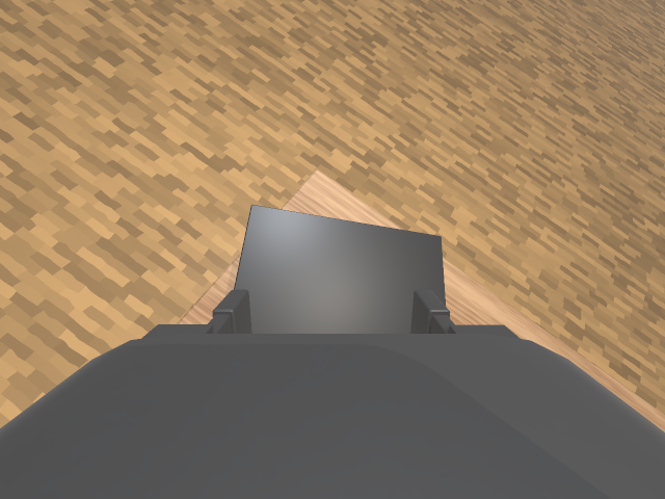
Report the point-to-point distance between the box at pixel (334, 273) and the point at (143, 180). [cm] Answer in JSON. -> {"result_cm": 100.5}
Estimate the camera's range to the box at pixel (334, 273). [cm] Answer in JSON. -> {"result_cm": 19.0}
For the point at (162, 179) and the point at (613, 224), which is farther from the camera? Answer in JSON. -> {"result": "point at (613, 224)"}
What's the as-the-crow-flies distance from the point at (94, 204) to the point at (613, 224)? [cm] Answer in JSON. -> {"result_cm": 213.6}
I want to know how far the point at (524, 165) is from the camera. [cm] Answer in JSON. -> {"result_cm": 134.0}
